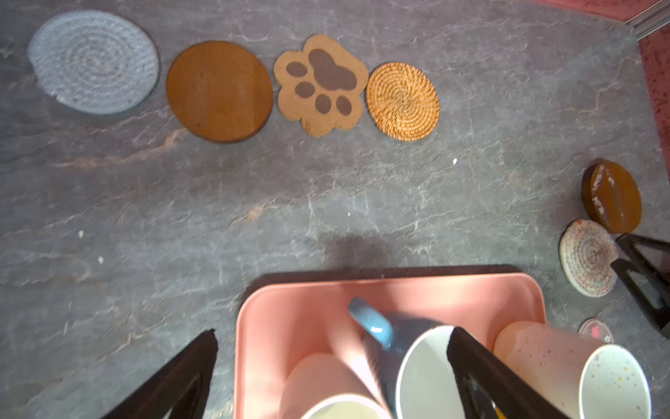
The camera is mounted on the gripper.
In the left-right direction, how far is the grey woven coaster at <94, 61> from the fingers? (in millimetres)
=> Left 238 mm
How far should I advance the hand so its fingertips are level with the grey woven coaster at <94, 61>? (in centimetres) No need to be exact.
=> 22 cm
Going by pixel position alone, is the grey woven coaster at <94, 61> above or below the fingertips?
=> Above
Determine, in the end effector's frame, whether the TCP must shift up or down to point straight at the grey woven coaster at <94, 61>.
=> Up
